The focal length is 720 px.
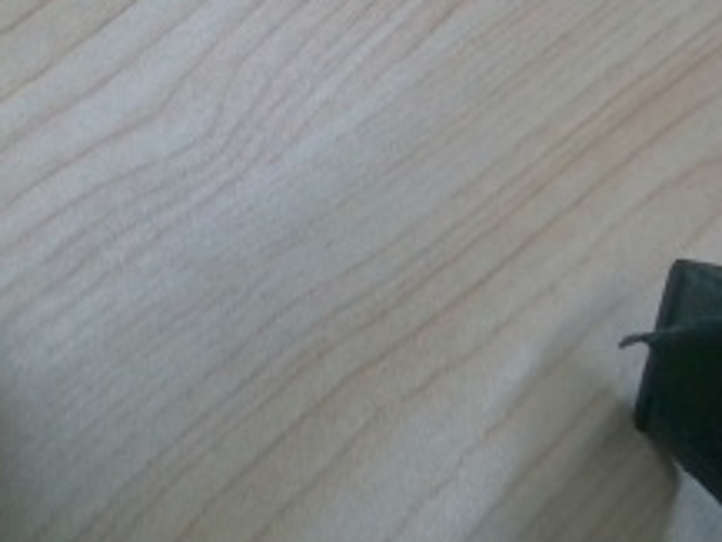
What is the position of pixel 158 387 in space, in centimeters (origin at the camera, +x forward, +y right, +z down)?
(9.4, -2.7, 1.6)

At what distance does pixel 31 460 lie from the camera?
86mm

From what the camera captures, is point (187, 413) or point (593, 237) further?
point (593, 237)

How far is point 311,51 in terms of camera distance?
0.398 feet

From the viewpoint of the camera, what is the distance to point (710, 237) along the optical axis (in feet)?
0.388

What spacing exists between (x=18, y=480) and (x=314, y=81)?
76mm

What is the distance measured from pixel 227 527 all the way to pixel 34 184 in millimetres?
57

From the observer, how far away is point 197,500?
89 millimetres

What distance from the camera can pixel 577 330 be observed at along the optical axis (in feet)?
0.354

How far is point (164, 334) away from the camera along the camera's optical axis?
9.7cm

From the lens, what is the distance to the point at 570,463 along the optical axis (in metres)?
0.100

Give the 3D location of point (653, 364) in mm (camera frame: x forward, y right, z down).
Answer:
(91, 33, 11)

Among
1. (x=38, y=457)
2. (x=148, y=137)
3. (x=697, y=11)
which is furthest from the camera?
(x=697, y=11)

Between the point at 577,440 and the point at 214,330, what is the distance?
50 millimetres

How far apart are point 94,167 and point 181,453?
0.150 ft

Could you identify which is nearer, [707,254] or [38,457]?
[38,457]

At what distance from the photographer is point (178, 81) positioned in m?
0.115

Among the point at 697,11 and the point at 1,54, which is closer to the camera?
the point at 1,54

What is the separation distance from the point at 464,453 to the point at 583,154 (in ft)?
0.172

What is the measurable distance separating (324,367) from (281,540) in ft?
0.077

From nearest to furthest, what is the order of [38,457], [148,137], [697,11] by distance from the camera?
[38,457]
[148,137]
[697,11]

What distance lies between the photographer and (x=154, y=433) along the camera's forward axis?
9.1 centimetres

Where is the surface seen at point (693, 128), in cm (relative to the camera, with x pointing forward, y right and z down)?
(12.7, 5.2, -2.3)
